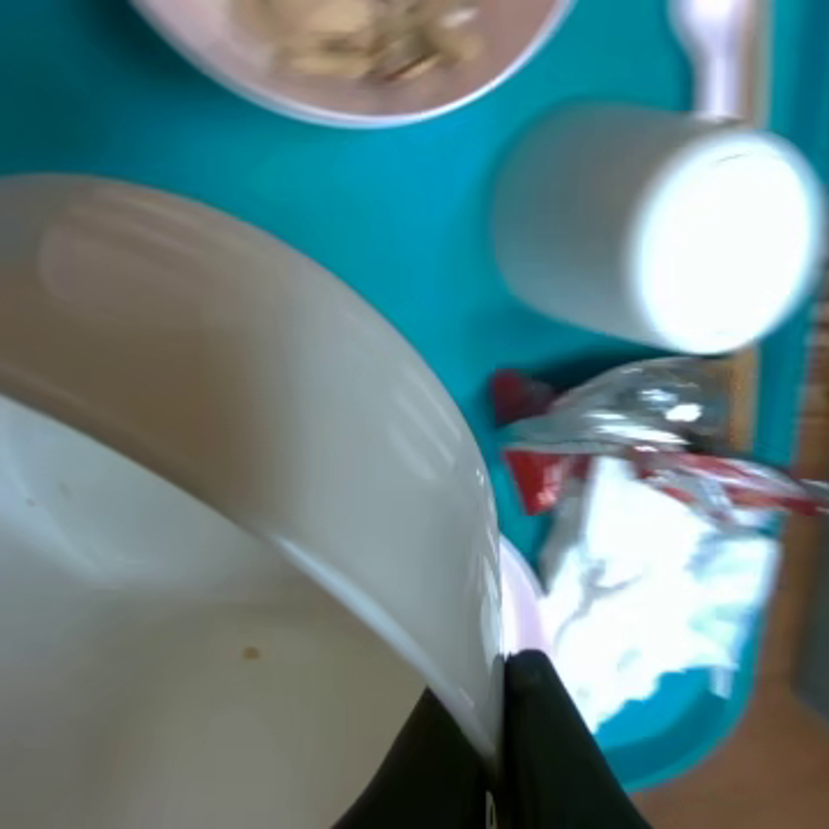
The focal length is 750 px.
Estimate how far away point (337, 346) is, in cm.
9.1
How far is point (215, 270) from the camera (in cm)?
8.7
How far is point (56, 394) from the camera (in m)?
0.063
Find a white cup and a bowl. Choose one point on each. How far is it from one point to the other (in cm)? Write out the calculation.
White cup: at (657, 219), depth ≈ 18.0 cm
Bowl: at (210, 44), depth ≈ 18.1 cm
Difference in the image plane ≈ 11.7 cm
Depth difference = 18.1 − 18.0 = 0.1 cm
Total distance = √(difference in the image plane² + depth difference²) = √(11.7² + 0.1²) = 11.7 cm
